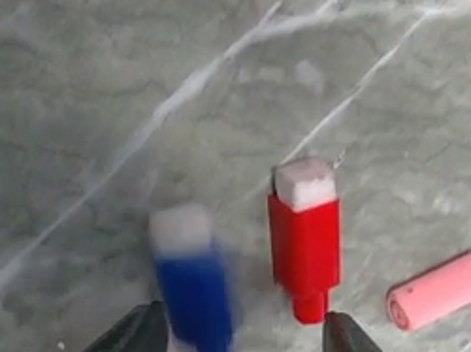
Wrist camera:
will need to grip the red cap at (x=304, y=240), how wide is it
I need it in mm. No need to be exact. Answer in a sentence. The physical width of the red cap at (x=304, y=240) comes out to 17mm.
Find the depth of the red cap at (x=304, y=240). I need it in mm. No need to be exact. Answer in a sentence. The red cap at (x=304, y=240) has a depth from the camera of 166mm.
